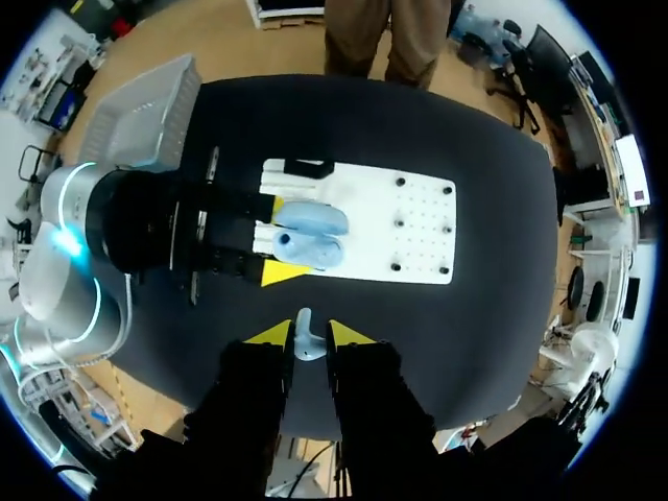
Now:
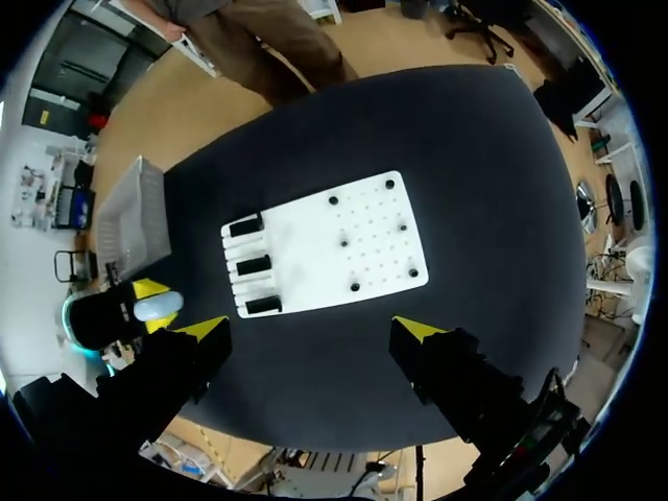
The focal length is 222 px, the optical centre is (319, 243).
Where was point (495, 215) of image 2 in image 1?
[505, 249]
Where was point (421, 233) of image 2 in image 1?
[456, 241]
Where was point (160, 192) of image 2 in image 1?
[192, 99]
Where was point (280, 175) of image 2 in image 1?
[352, 137]
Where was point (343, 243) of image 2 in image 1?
[397, 223]
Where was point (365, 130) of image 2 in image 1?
[437, 139]
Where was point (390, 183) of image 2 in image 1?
[449, 189]
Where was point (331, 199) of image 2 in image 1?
[399, 180]
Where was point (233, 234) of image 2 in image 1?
[285, 170]
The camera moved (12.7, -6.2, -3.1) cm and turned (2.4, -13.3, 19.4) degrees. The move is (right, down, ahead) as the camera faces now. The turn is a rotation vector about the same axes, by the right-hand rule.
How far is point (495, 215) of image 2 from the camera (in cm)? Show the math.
Same point in image 1: (505, 249)
Lens distortion: too large to triangulate
Depth by eye ≈ 24.6 cm
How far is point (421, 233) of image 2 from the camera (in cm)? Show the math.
Same point in image 1: (456, 241)
Lens distortion: too large to triangulate
Depth by eye ≈ 27.8 cm
